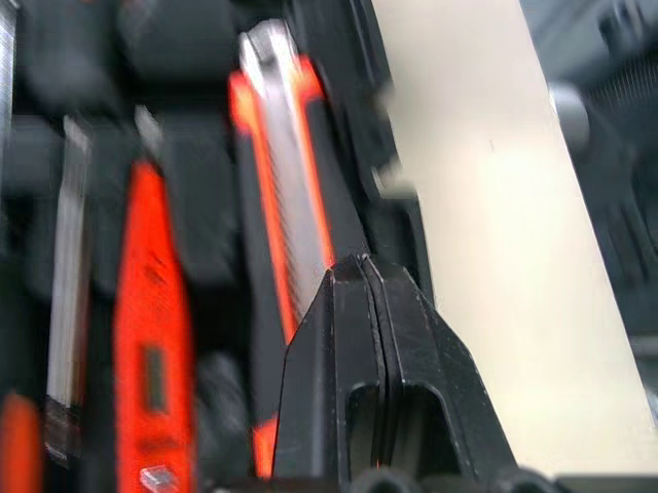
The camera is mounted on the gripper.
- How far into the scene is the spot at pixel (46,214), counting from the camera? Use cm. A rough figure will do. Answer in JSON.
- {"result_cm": 11}
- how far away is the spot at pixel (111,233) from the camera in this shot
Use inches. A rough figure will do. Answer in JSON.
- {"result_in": 4}
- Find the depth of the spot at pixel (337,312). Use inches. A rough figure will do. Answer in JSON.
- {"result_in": 3}
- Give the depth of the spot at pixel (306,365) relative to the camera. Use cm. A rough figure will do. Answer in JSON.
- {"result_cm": 6}
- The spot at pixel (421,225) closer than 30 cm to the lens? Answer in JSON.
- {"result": true}
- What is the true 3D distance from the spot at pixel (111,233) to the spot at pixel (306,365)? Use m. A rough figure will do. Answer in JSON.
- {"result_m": 0.08}
